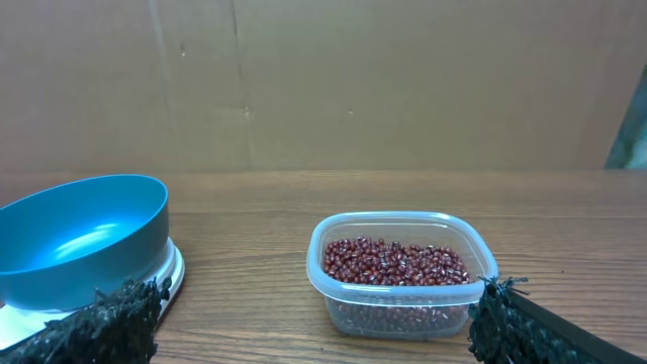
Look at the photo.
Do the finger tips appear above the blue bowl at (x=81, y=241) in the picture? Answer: No.
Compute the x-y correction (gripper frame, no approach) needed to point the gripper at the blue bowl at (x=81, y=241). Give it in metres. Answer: The gripper should go 0.272 m left and 0.144 m down.
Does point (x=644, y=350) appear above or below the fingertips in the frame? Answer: Point (x=644, y=350) appears below the fingertips in the frame.
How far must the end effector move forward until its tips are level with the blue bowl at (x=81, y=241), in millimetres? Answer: About 232 mm along the axis.
